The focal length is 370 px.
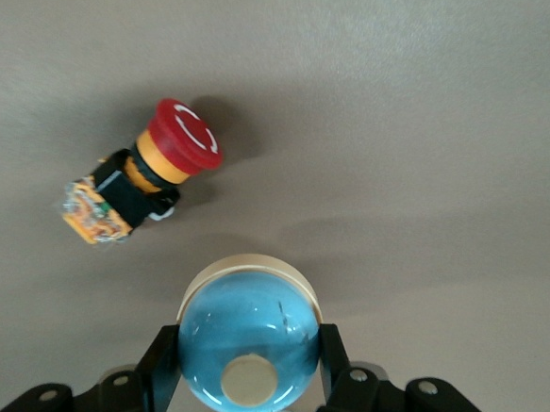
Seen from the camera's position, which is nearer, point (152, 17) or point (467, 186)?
point (152, 17)

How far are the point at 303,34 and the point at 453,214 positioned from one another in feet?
0.400

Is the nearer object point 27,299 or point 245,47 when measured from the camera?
point 245,47

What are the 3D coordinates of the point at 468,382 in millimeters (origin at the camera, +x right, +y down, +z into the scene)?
(125, 114, 235)

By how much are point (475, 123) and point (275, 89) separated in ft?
0.333

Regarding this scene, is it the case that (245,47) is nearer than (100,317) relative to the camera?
Yes

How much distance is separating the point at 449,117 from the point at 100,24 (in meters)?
0.175

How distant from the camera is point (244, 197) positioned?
0.197 metres

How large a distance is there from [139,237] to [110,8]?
117mm

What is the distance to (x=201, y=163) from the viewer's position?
6.41 inches

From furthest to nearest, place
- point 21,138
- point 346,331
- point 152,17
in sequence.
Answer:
1. point 346,331
2. point 21,138
3. point 152,17

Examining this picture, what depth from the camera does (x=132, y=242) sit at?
0.685ft

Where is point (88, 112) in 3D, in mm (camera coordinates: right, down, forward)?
(-96, -48, 185)

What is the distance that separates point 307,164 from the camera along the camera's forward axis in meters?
0.191

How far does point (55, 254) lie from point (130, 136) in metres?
0.088

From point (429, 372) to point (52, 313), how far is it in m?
0.243

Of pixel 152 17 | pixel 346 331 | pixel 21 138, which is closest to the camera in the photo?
pixel 152 17

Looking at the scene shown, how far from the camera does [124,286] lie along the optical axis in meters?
0.218

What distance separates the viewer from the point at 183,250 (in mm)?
209

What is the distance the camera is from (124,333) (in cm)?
23.0

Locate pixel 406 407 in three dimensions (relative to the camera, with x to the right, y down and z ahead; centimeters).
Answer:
(3.8, 5.8, 10.4)

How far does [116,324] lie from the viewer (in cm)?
22.8

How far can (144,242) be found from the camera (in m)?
0.208
